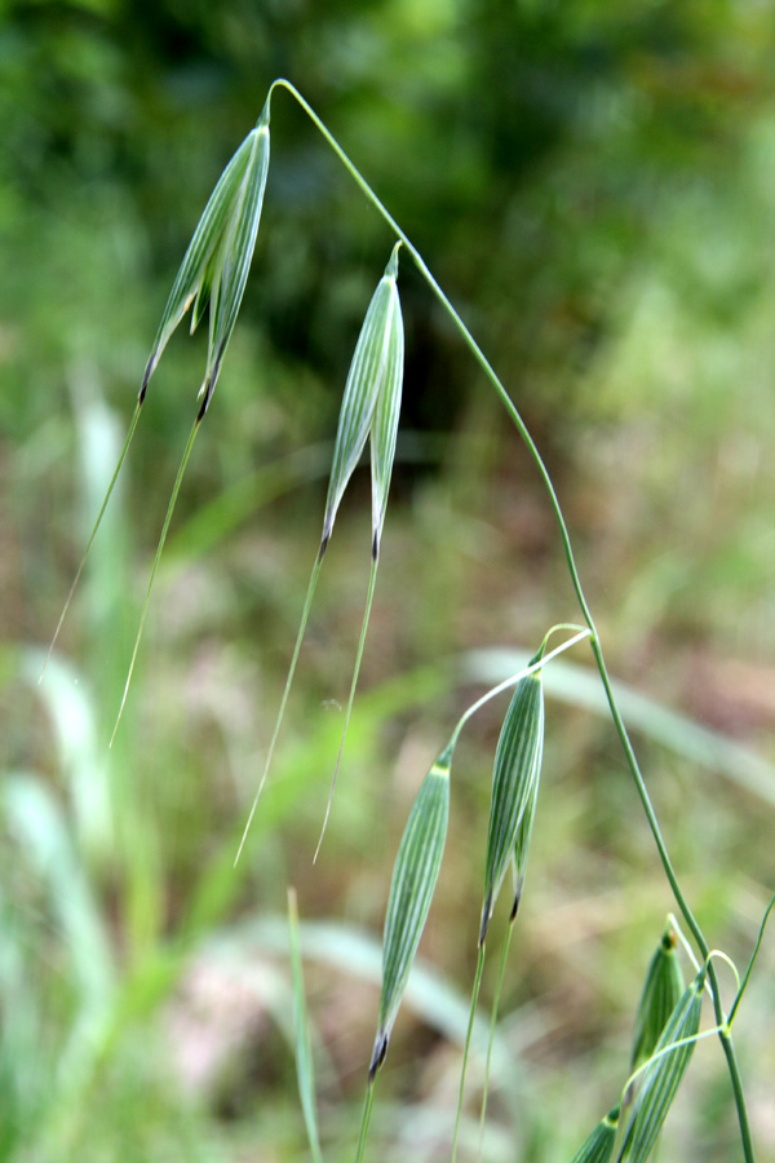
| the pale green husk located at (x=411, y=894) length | 2.5 cm |
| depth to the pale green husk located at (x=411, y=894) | 10.3 cm |
